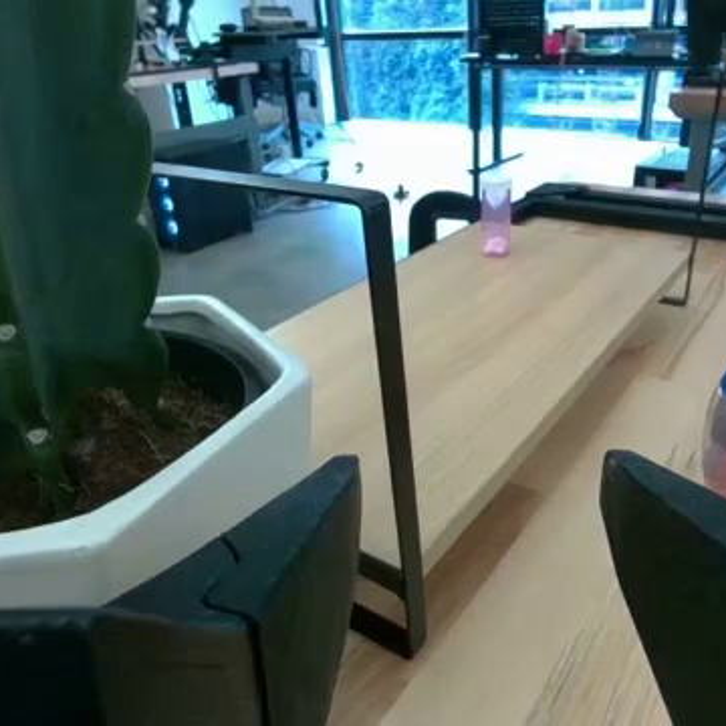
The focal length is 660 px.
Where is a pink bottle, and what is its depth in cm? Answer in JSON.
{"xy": [497, 184], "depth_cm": 52.0}
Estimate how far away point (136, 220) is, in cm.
15.3
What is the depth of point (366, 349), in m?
0.40
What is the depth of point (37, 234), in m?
0.14
